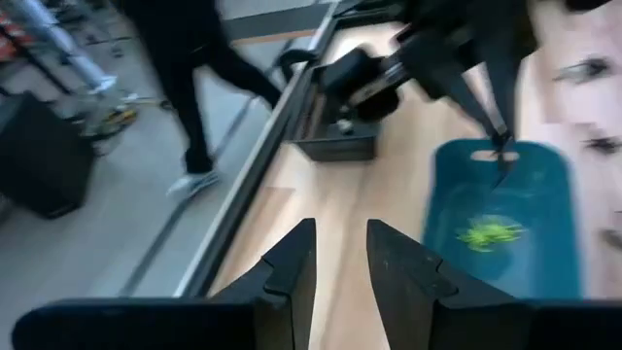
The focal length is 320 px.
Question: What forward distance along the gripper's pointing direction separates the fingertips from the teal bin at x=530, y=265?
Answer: 4.7 inches

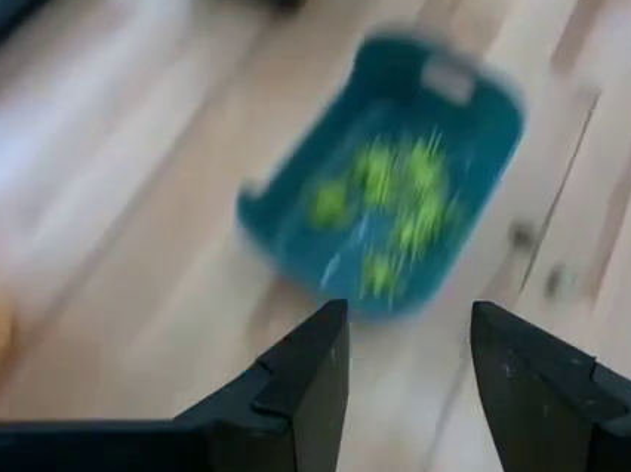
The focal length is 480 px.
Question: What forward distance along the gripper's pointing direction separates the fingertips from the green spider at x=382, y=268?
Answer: 6.1 inches

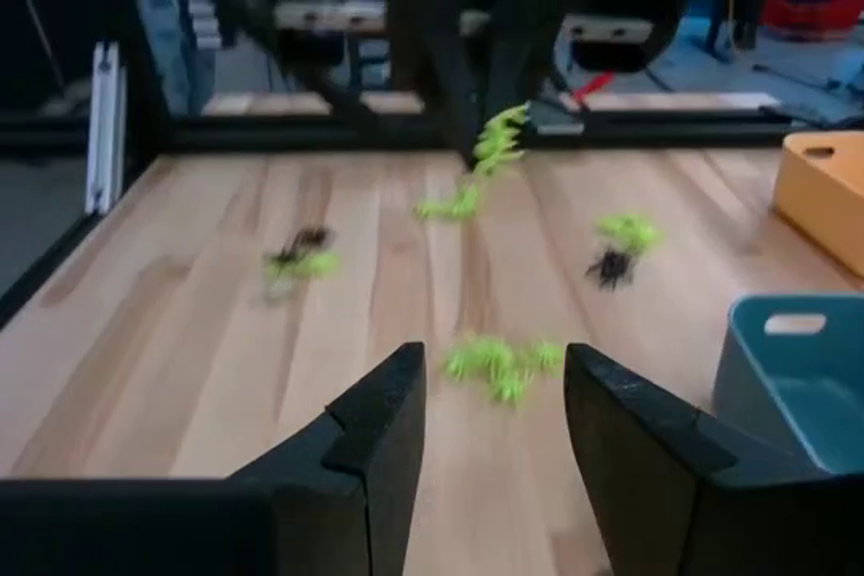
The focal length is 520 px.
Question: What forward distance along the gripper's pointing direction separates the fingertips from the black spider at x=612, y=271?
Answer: 10.6 inches

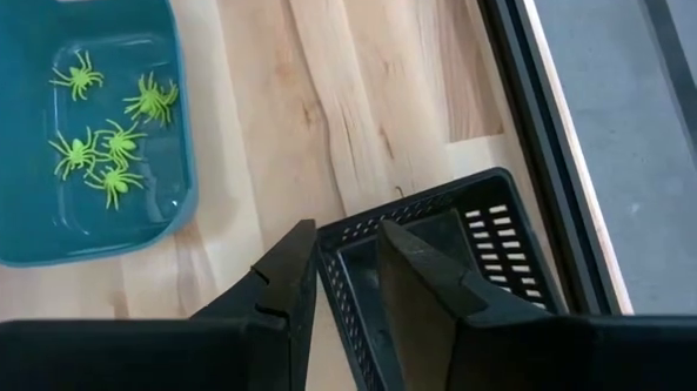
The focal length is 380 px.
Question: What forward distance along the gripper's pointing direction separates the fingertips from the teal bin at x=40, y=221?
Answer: 3.7 inches

